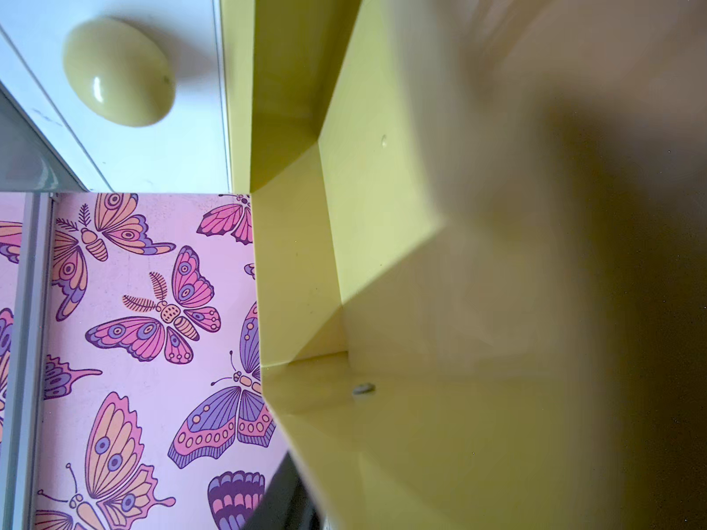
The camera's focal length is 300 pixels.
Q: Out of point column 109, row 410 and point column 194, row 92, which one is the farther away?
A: Point column 109, row 410
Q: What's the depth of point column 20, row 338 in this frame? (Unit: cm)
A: About 50 cm
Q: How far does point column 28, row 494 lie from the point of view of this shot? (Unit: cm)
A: About 47 cm
